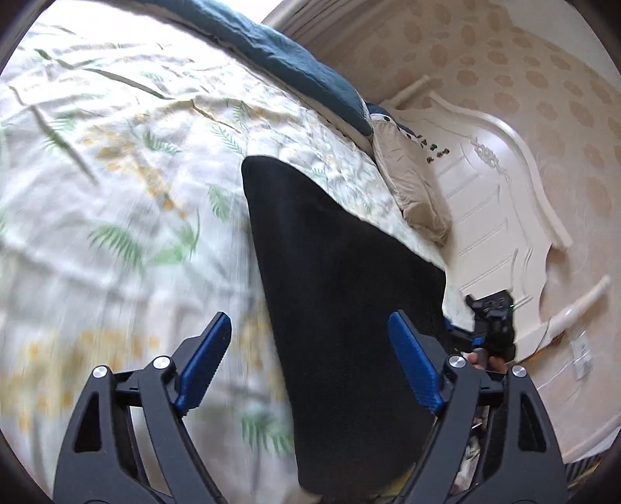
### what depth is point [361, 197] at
50 centimetres

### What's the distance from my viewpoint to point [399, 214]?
68 centimetres

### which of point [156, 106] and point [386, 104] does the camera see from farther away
point [386, 104]

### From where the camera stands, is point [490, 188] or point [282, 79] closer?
point [282, 79]

